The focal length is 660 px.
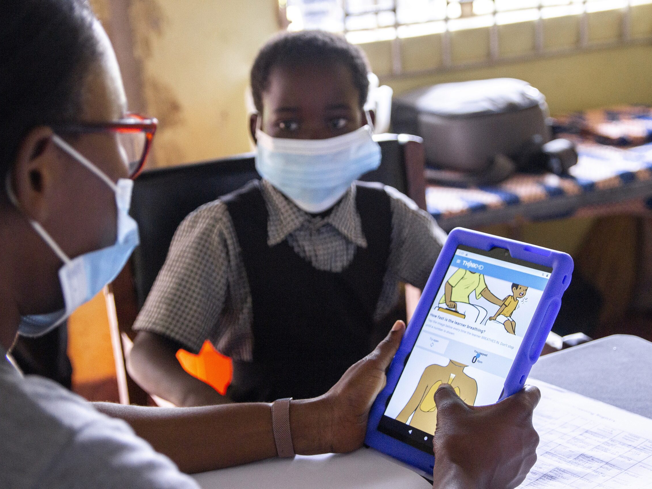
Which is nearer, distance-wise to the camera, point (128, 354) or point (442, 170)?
point (128, 354)

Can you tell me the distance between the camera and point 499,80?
2.56 m

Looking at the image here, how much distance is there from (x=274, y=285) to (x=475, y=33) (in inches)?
78.7

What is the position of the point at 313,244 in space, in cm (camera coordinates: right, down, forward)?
(-2, 0, 119)

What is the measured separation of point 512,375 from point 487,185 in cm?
174

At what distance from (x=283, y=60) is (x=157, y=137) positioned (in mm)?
1229

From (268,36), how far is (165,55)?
0.38 metres

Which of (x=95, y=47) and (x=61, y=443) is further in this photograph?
(x=95, y=47)

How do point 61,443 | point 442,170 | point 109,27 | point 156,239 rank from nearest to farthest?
point 61,443 < point 156,239 < point 109,27 < point 442,170

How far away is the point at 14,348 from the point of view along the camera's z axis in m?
1.75

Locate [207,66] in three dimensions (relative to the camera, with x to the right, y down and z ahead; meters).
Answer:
(-0.41, -0.61, 2.30)

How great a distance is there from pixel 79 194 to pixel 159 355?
1.63 feet

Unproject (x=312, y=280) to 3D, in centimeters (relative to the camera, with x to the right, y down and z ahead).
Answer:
(-2, 6, 118)

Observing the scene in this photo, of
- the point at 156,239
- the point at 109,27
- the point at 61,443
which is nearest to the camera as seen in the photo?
the point at 61,443

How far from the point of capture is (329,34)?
4.11ft

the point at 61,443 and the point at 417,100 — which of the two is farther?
the point at 417,100

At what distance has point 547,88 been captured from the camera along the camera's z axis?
2.96 m

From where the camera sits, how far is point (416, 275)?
1233mm

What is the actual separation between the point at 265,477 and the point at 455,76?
2.37 m

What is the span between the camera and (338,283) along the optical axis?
1.20m

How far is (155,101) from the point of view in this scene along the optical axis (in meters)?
2.26

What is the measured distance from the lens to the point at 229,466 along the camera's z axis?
755mm

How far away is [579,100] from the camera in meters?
3.03
